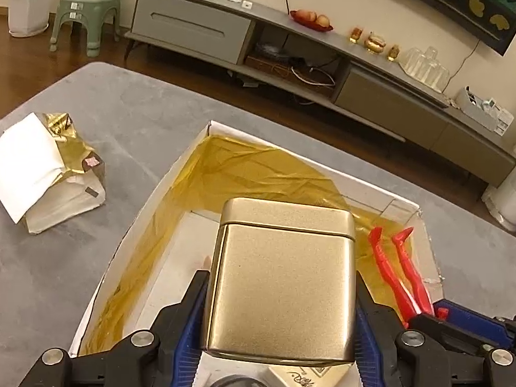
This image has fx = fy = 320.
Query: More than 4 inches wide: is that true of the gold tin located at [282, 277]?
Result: No
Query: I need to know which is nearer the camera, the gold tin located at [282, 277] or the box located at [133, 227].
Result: The gold tin
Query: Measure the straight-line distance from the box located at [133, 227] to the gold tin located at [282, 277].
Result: About 11.6 centimeters
